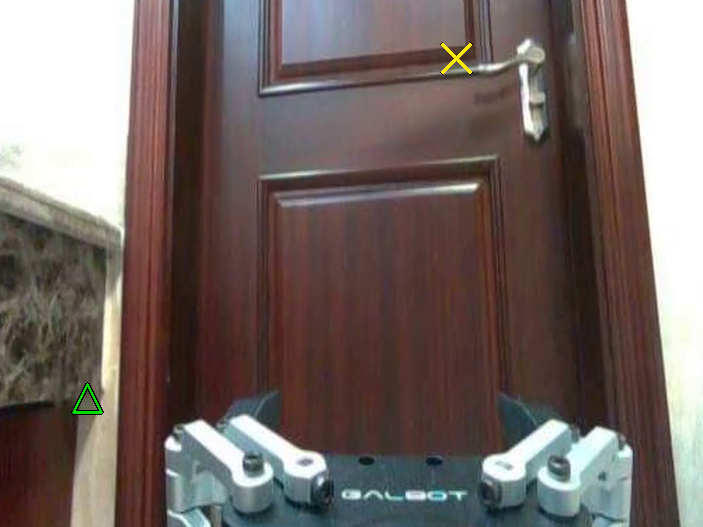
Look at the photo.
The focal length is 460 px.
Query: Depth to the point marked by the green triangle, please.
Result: ~75.9 cm
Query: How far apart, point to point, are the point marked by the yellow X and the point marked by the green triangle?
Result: ~79.5 cm
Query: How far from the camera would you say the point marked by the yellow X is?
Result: ~87.6 cm
